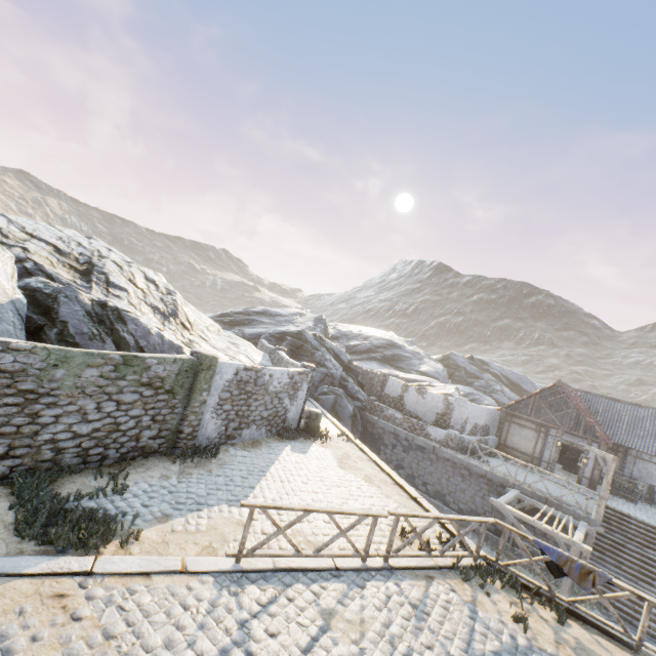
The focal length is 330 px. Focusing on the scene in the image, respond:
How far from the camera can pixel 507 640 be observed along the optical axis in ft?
21.2

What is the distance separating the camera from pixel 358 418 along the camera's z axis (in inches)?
933

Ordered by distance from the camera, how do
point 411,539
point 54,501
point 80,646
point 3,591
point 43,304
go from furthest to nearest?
point 43,304, point 411,539, point 54,501, point 3,591, point 80,646

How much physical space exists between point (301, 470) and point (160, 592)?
20.9 feet

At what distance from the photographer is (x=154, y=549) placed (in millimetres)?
6250

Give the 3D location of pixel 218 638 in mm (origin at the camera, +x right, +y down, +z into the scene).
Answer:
(-1643, 4667, 4938)

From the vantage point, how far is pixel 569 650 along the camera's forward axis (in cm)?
665

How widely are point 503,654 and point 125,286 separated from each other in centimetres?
1770

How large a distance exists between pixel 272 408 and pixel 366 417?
473 inches

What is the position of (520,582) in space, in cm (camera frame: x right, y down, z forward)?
(476, 630, 812)

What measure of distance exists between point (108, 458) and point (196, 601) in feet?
16.0

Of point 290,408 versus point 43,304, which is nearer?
point 43,304

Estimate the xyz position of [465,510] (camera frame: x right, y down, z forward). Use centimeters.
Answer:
(770, 1021, 1831)

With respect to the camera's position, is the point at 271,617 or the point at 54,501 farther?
the point at 54,501

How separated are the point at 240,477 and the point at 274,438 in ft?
13.3

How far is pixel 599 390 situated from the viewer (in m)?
71.6

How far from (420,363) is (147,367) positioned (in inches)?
1273

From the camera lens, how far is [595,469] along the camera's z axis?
19812mm

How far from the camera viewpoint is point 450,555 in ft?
27.5

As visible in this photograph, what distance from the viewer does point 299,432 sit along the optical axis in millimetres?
15250

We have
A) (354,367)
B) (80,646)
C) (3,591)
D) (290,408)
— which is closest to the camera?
(80,646)

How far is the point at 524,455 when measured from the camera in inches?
878
